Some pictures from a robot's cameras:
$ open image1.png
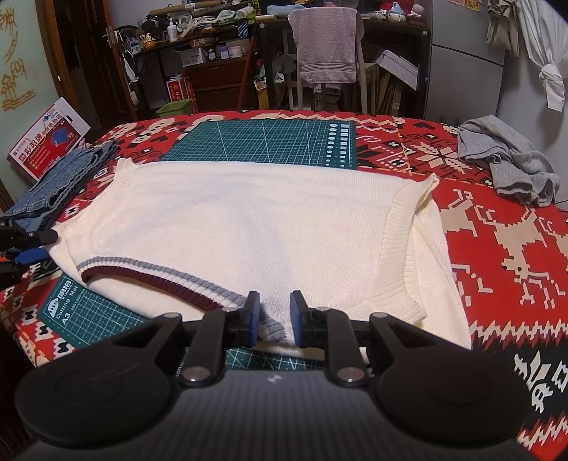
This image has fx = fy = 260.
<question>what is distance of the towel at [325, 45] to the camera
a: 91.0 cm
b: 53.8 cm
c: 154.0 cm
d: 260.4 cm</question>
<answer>a</answer>
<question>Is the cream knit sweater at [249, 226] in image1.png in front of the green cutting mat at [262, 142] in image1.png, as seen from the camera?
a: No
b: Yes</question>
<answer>b</answer>
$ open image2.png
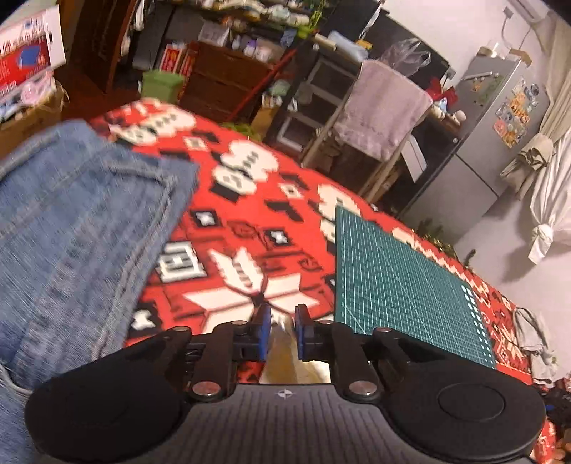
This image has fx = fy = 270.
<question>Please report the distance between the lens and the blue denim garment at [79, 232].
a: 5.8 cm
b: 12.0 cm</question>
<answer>b</answer>
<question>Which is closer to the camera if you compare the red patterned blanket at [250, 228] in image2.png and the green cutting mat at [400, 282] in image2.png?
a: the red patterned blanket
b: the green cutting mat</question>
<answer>a</answer>
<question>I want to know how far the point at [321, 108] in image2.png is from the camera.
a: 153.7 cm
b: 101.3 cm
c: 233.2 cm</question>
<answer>a</answer>
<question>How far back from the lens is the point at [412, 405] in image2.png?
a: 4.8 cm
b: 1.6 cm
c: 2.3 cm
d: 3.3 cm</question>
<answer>a</answer>
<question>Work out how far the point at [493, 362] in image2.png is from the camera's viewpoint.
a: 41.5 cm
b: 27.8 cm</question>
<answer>b</answer>
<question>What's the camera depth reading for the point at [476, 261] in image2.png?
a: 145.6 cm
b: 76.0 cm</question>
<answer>a</answer>
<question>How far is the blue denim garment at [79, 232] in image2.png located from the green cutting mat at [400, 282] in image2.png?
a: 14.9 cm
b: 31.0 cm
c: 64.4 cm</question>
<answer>b</answer>
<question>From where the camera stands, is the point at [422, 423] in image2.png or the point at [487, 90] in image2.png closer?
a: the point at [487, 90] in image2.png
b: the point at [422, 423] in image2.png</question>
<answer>b</answer>
